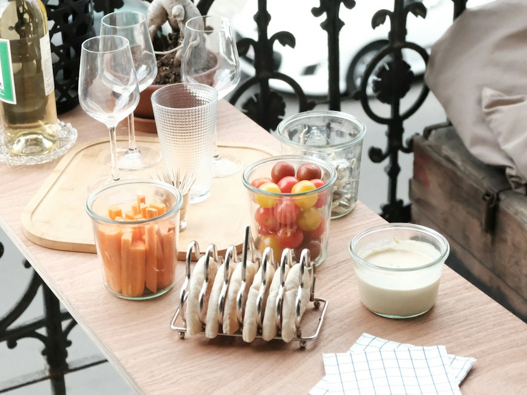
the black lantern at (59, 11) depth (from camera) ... 178 cm
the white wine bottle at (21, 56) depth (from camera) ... 170 cm
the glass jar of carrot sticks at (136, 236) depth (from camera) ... 144 cm
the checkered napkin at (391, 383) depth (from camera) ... 133 cm
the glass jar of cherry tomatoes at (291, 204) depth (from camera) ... 147 cm
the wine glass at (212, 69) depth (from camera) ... 172 cm
